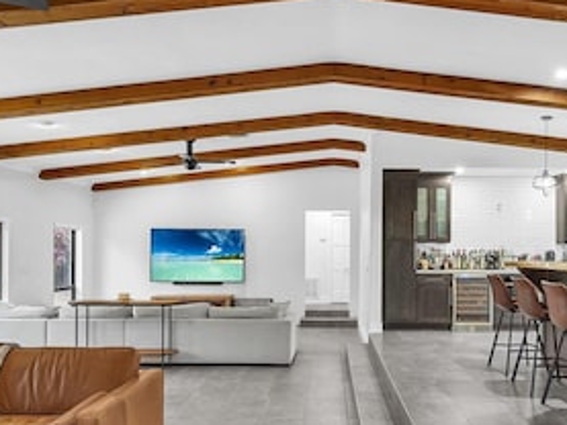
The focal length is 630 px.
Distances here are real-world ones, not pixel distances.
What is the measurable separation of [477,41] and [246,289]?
727 cm

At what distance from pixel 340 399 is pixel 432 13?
3442mm

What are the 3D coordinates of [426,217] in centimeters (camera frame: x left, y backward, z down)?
(-205, -873, 8)

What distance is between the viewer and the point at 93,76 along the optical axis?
17.5 ft

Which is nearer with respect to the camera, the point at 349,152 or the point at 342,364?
the point at 342,364

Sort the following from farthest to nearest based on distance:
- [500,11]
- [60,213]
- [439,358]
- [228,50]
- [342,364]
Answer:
[60,213]
[342,364]
[439,358]
[228,50]
[500,11]

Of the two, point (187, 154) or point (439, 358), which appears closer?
point (439, 358)

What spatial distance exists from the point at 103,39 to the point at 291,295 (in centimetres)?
722

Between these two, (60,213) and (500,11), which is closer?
(500,11)

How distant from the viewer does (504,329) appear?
827 cm

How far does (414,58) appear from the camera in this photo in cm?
532

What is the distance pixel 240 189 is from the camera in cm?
1133

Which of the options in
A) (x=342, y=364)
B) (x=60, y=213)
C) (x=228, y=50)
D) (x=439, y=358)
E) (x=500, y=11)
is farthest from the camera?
(x=60, y=213)

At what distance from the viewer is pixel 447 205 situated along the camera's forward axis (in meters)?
8.74

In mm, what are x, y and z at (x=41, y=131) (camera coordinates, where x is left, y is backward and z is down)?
(2624, -7220, -871)

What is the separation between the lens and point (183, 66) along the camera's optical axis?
5.25 m

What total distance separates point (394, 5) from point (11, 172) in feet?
21.1

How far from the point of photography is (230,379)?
659cm

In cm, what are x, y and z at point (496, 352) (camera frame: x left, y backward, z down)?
(-227, -642, 149)

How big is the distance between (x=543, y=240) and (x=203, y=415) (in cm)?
631

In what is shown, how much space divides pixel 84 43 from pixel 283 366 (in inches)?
163

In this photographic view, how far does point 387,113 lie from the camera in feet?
24.9

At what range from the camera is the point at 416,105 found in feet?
22.7
